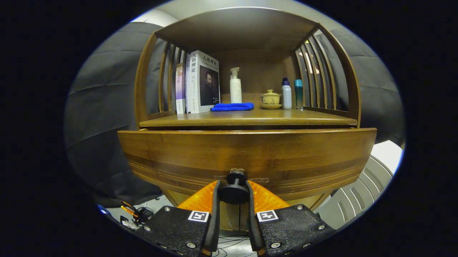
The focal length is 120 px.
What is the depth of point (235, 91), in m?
0.416
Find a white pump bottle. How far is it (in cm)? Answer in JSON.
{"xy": [234, 83], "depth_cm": 40.7}
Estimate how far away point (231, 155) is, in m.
0.141
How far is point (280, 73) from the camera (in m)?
0.454
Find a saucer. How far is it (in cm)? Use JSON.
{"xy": [267, 106], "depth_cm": 39.3}
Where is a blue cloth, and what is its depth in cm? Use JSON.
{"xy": [245, 106], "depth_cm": 37.6}
